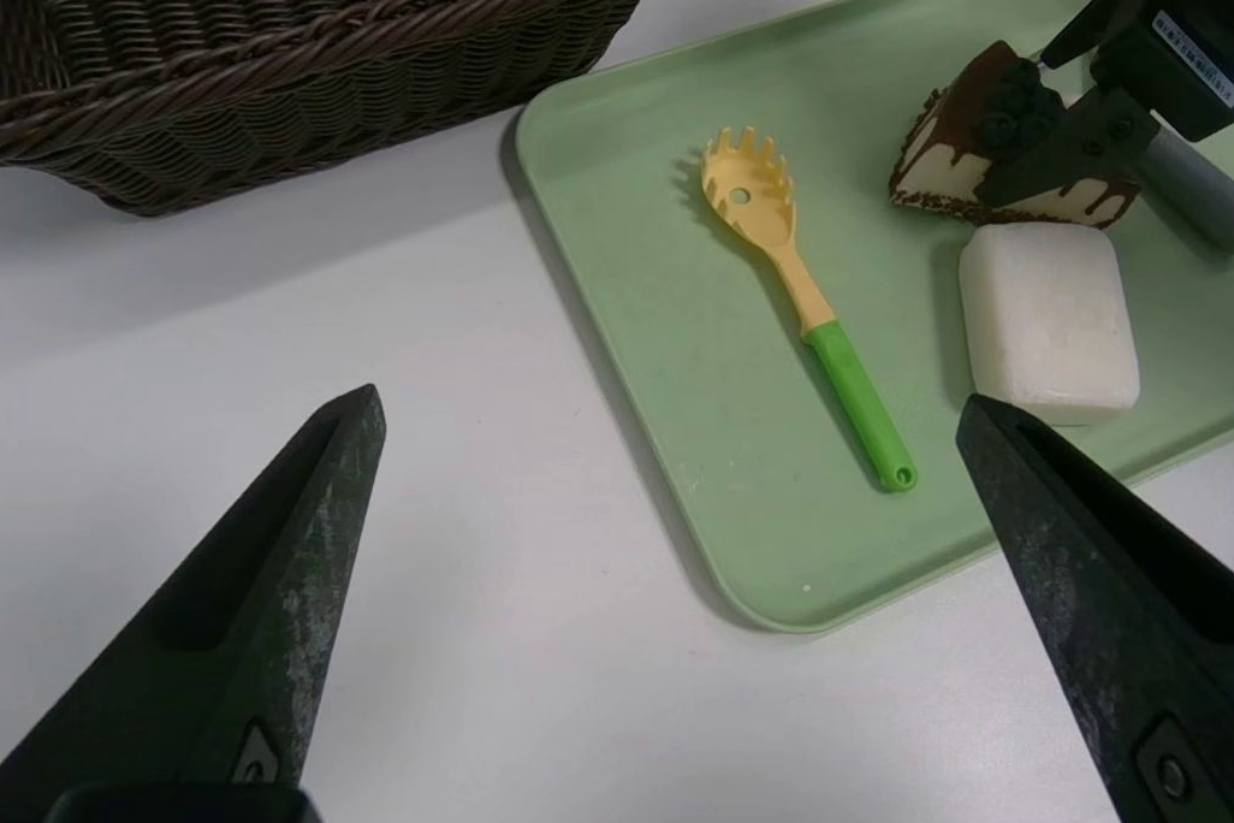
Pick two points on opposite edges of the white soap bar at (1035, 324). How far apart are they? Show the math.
Real size ≈ 6.4 cm
Endpoints: (967, 334), (1126, 313)
Size in pixels = sqrt((1126 - 967)^2 + (334 - 313)^2) = 160 px
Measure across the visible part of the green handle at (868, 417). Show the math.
Real size ≈ 7.6 cm
Endpoints: (818, 326), (908, 489)
Size in pixels = sqrt((908 - 818)^2 + (489 - 326)^2) = 186 px
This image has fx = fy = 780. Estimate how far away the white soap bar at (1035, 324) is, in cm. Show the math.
Depth = focal length * real size / size in pixels = 780 * 6.4 / 160 = 31.2 cm
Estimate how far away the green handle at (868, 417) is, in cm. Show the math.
Depth = focal length * real size / size in pixels = 780 * 7.6 / 186 = 31.9 cm
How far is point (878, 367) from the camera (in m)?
0.333
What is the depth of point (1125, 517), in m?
0.092
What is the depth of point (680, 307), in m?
0.336
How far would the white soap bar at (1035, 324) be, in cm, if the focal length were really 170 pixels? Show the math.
Depth = focal length * real size / size in pixels = 170 * 6.4 / 160 = 6.8 cm
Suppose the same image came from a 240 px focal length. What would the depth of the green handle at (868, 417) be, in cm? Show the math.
Depth = focal length * real size / size in pixels = 240 * 7.6 / 186 = 9.8 cm
